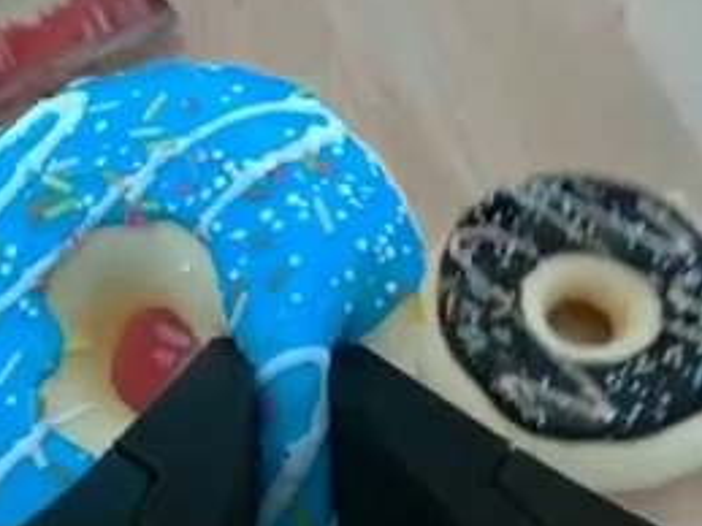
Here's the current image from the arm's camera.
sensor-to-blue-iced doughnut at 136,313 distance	11.4 cm
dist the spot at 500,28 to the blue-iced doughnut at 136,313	23.3 cm
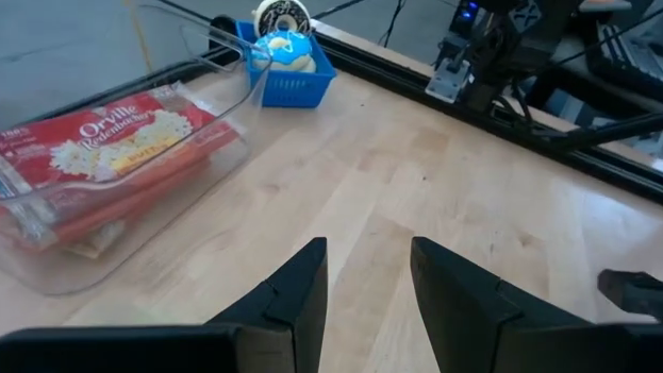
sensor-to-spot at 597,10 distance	85.3 cm
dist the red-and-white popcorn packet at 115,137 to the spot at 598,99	82.1 cm
